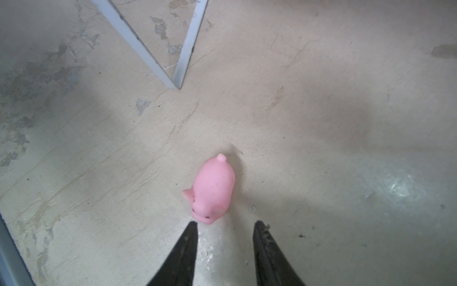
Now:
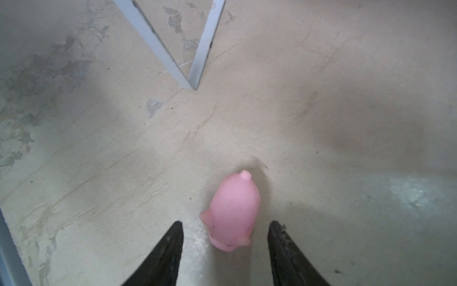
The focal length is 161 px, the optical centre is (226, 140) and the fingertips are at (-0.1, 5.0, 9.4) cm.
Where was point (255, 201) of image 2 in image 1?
[229, 178]
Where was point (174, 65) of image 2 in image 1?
[159, 68]
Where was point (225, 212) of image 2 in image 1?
[204, 189]
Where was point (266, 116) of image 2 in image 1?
[241, 110]
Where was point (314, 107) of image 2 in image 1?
[281, 100]
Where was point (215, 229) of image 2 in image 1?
[195, 205]
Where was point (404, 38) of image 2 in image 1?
[353, 40]
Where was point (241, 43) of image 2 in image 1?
[219, 47]
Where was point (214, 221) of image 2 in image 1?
[195, 198]
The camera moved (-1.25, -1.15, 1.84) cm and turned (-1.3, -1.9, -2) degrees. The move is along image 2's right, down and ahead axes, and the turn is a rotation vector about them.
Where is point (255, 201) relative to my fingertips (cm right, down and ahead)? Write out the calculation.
Match in image 1: (229, 178)
Lens distortion: small
Without the rotation = (229, 178) rotated by (1.3, 1.9, 2) degrees = (233, 174)
Shift in y = 174 - 201 = -27 px
Pixels from centre = 174 - 140 = 34 px
Depth = (focal length * move down - pixels from centre * move ahead) / shift = (161 * (-1.15) - 34 * 1.84) / (-27) = (-185.15 - 62.56) / (-27) = -247.71 / (-27) = 9.2 cm
Right of the camera ≈ 1.7 cm
Down from the camera ≈ 3.2 cm
Offset = (right, down, depth) - fingertips = (1.7, 3.2, 9.2) - (-0.1, 5.0, 9.4) = (1.8, -1.8, -0.2) cm
Would closing now pinch that exact spot? maybe
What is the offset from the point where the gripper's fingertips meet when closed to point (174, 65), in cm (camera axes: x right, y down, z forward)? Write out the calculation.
Match in image 1: (159, 68)
Lens distortion: small
Without the rotation = (159, 68) rotated by (1.3, 1.9, 2) degrees = (167, 62)
Shift in x = 167 - 174 = -7 px, too small to triangulate
Depth ≈ 11.1 cm
Right of the camera ≈ -3.6 cm
Down from the camera ≈ -4.9 cm
Offset = (right, down, depth) - fingertips = (-3.6, -4.9, 11.1) - (-0.1, 5.0, 9.4) = (-3.5, -9.9, 1.7) cm
Would closing now pinch that exact spot? no
